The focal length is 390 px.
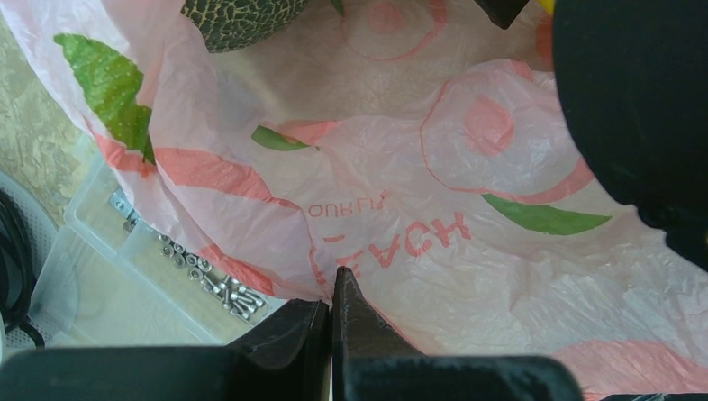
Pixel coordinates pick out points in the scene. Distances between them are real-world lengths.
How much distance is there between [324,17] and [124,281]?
267mm

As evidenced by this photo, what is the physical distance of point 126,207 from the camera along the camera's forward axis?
0.293 m

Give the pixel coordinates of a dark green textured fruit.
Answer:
(239, 13)

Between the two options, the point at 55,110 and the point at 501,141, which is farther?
the point at 55,110

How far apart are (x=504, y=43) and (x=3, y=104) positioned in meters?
0.363

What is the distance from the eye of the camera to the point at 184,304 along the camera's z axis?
30.3 centimetres

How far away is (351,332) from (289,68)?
0.646 ft

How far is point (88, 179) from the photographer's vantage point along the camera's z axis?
283mm

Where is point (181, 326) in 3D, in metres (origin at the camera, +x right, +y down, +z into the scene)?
(-0.147, 0.107, 0.326)

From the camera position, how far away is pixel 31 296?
1.066 ft

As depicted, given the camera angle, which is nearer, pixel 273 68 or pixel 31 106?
pixel 273 68

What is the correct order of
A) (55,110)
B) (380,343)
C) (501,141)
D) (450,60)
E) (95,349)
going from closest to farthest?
1. (95,349)
2. (380,343)
3. (501,141)
4. (450,60)
5. (55,110)

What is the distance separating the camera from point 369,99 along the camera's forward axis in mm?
238

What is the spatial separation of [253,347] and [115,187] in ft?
0.898

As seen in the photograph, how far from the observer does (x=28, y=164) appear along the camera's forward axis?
30.9 centimetres

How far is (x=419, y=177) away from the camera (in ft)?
0.679

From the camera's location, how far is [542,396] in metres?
0.031

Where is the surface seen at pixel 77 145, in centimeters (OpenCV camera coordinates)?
(-21.1, -4.2, 29.4)
